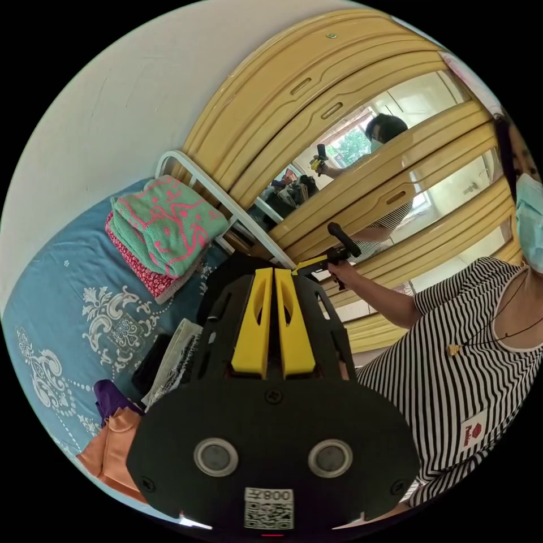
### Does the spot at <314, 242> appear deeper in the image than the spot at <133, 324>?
Yep

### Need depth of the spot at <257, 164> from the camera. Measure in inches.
18.5 inches from the camera.

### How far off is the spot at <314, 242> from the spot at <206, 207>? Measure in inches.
They're about 16.5 inches apart.

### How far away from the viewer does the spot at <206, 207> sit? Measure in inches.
Its depth is about 18.6 inches.

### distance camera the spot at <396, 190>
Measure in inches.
Maybe 14.8 inches.

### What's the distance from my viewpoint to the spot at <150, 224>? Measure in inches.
Close to 12.2 inches.

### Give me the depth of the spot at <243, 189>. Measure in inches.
21.5 inches or so.

